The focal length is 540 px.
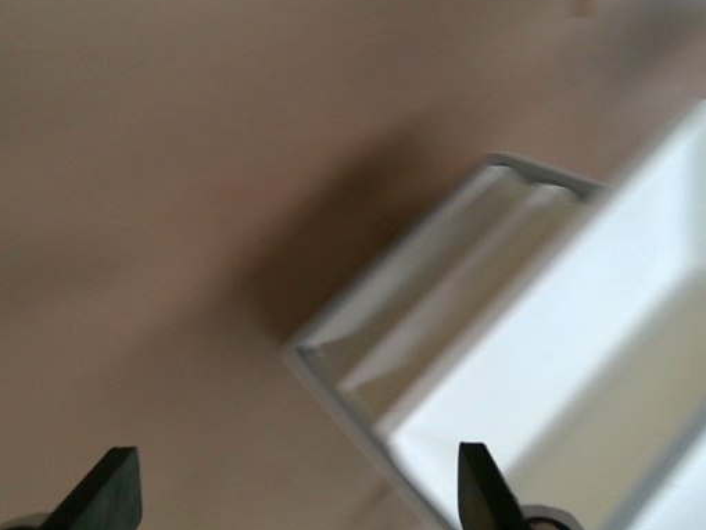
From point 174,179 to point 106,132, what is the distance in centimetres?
5.4

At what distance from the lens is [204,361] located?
1.446 ft

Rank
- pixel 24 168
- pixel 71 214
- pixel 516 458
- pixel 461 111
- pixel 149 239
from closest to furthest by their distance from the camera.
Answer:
pixel 24 168 → pixel 71 214 → pixel 149 239 → pixel 516 458 → pixel 461 111

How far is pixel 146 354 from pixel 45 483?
0.407 ft

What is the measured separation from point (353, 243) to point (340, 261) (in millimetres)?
20

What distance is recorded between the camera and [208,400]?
46.1cm

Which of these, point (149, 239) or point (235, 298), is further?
point (235, 298)

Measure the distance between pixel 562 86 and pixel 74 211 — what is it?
474 mm

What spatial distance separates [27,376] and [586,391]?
415 millimetres

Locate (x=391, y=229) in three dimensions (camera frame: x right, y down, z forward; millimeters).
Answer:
(36, -33, 499)

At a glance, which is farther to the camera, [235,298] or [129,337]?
[235,298]

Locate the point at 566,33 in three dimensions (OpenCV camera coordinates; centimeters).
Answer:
(20.9, -22.6, 52.4)

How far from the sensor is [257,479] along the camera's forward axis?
0.54 m

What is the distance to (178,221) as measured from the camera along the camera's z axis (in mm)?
376

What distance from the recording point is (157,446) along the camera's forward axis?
44.9 cm

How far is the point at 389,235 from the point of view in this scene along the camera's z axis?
49.9 centimetres

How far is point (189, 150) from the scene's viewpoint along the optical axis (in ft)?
1.18

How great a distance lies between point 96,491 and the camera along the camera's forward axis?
0.12m

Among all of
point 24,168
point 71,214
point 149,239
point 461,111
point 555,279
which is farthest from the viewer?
point 461,111

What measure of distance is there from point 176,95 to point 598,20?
0.44 metres

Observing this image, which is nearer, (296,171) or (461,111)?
(296,171)

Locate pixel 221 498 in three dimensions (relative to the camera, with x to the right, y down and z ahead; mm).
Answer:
(-128, 226, 521)

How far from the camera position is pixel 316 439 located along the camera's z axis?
0.56m
